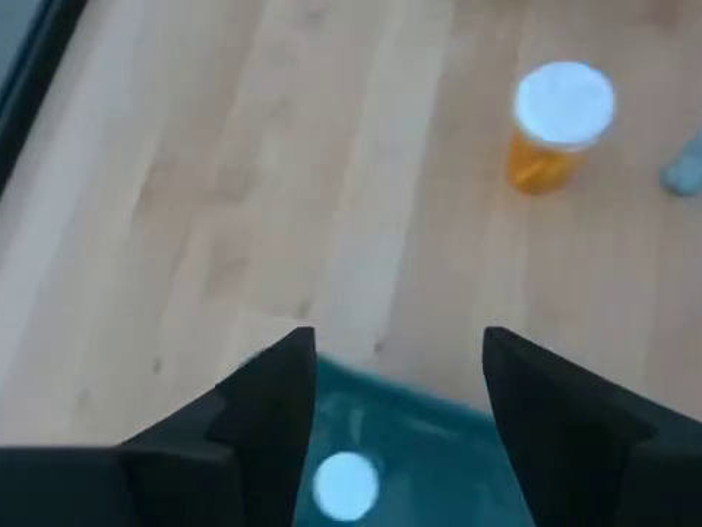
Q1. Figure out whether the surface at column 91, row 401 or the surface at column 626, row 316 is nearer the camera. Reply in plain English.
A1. Pretty sure it's the surface at column 626, row 316.

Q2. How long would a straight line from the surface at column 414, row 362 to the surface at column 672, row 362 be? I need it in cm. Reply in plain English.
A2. It comes to 13.4 cm.

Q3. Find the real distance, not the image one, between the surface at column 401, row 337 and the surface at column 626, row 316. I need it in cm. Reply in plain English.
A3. About 12.3 cm, straight-line.

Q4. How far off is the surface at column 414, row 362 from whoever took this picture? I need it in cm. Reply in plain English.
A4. Roughly 26.6 cm from the viewpoint.

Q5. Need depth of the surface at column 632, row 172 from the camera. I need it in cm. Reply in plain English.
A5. Looks like 27.3 cm.

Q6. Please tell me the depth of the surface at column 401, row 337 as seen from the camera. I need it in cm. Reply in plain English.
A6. Roughly 27.1 cm from the viewpoint.

